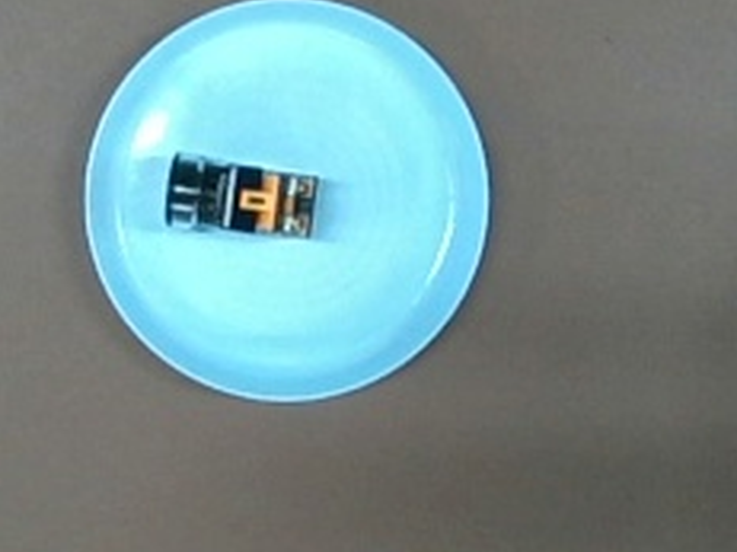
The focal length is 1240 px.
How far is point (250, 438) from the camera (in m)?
0.593
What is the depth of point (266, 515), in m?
0.595
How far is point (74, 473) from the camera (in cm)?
59.2
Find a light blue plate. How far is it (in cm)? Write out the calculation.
Pixel: (311, 87)
Endpoints: (87, 199), (486, 199)
Apparent span = 486 - 87 = 399 px
Real span: about 18.6 cm
Depth = focal length * real span / apparent span = 1240 * 18.6 / 399 = 57.8 cm
